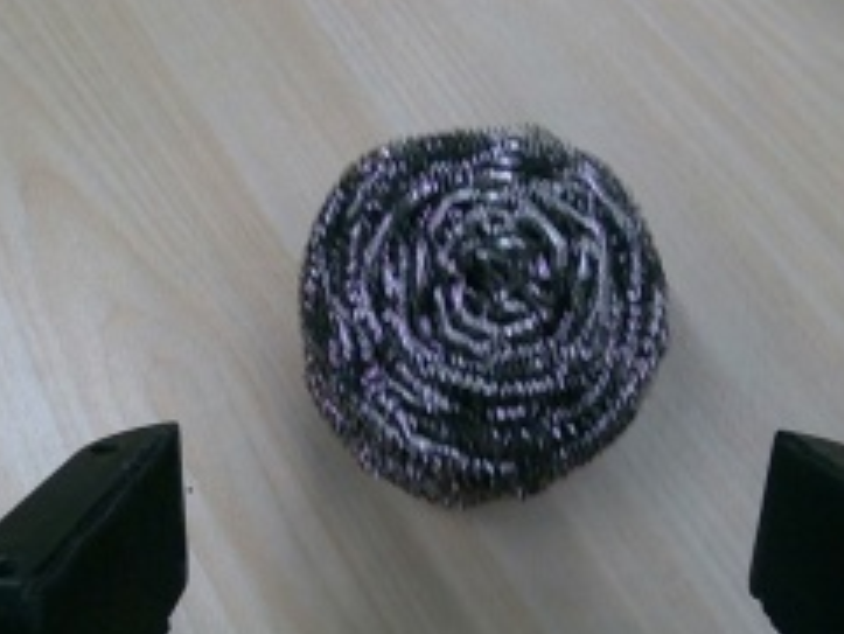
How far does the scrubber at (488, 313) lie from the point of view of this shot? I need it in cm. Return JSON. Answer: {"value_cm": 11.2}
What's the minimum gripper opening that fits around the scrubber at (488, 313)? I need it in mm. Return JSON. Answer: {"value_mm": 57}
